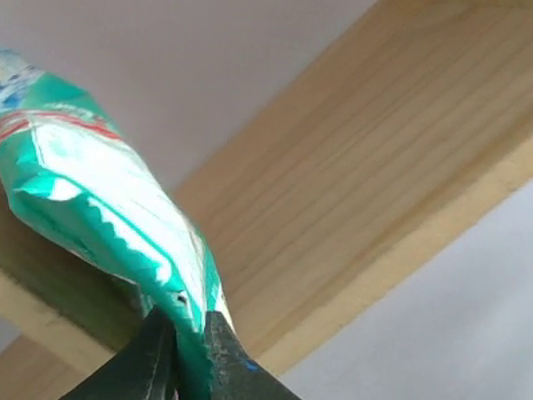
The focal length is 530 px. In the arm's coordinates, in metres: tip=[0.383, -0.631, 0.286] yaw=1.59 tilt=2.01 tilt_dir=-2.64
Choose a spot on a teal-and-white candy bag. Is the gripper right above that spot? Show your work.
Teal-and-white candy bag: at (78, 185)
Where the gripper would land: (190, 320)
Gap right in the image: about -0.046 m
Gap up in the image: about -0.015 m, after correcting for the viewing angle (in raw pixels, the point is above the landing spot)
Image right, in the arm's axes = (cos(yaw), sin(yaw)) = (cos(1.59), sin(1.59)) = (-0.019, 1.000)
Image up, in the arm's axes = (-sin(yaw), cos(yaw)) = (-1.000, -0.019)
Move = gap right * image right + gap up * image up = -0.046 * (-0.019, 1.000) + (-0.015) * (-1.000, -0.019) = (0.016, -0.046) m
New position = tip + move = (0.383, -0.631) + (0.016, -0.046) = (0.399, -0.677) m
Length of the move = sqrt(0.016^2 + (-0.046)^2) = 0.049 m
Lined up (within 0.02 m)? 0.049 >= 0.02, so no
